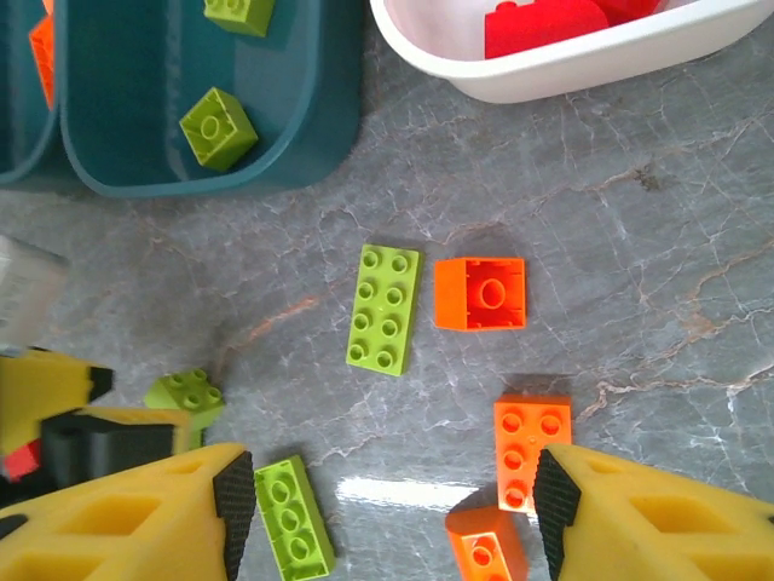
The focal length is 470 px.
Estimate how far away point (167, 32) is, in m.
0.300
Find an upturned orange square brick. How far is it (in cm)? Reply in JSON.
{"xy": [483, 294], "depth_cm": 21.0}
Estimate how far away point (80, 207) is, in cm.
34.9
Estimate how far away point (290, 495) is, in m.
0.260
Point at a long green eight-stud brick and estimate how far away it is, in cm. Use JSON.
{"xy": [385, 309], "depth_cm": 23.9}
